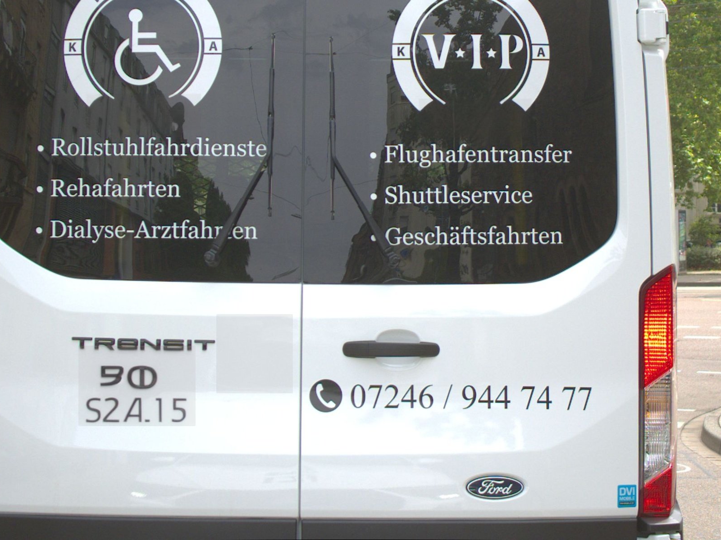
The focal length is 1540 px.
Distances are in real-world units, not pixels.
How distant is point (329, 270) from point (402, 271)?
180 mm

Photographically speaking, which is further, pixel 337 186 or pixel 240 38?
pixel 240 38

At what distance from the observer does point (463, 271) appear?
377cm

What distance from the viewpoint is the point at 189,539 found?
12.3 ft

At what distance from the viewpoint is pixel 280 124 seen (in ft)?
12.3

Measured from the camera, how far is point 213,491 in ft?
12.3

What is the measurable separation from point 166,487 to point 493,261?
97 centimetres

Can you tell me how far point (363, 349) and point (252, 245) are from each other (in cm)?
37

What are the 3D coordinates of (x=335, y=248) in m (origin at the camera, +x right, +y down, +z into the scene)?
(-0.06, -0.05, 3.77)

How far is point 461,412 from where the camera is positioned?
3754mm

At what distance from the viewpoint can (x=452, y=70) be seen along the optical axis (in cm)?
380

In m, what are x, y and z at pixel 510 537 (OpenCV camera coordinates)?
(0.36, 0.64, 3.73)

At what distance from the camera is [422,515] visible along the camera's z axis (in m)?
3.71

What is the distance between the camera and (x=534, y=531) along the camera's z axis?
374 cm

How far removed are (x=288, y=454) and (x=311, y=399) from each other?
0.14 metres

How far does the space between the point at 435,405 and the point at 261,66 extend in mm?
927

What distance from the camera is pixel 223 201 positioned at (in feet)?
12.6

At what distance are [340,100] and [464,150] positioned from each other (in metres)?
0.32

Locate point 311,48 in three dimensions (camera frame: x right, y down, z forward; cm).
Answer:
(-12, -54, 377)
